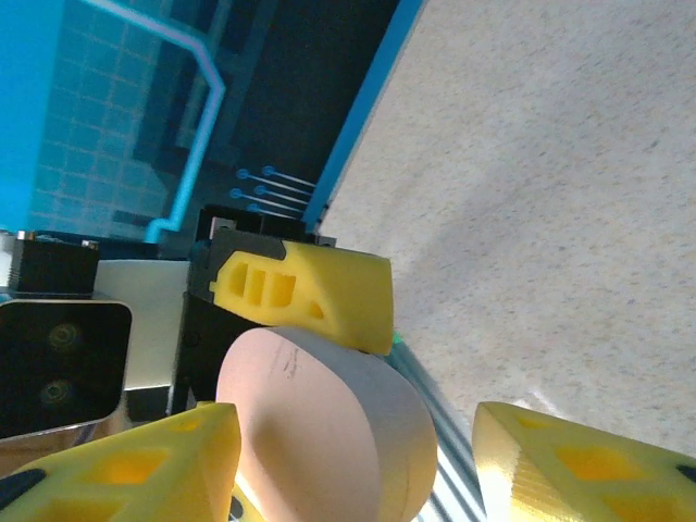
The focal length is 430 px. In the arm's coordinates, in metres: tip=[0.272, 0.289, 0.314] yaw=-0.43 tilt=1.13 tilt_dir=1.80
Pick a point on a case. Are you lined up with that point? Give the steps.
Case: at (315, 435)
Where the gripper would land, going straight down: (355, 423)
Offset right in the image ~ 0.001 m
Offset up in the image ~ -0.002 m
Image right, in the arm's axes = (cos(yaw), sin(yaw)) = (cos(-0.43), sin(-0.43)) = (0.909, -0.417)
Image up, in the arm's axes = (-sin(yaw), cos(yaw)) = (0.417, 0.909)
Move = offset right * image right + offset up * image up = 0.001 * (0.909, -0.417) + (-0.002) * (0.417, 0.909) = (0.000, -0.002) m
Target = tip + move = (0.272, 0.289) + (0.000, -0.002) = (0.272, 0.287) m
Length of the move = sqrt(0.000**2 + (-0.002)**2) = 0.002 m
Lined up (within 0.02 m)? 0.002 < 0.02, so yes
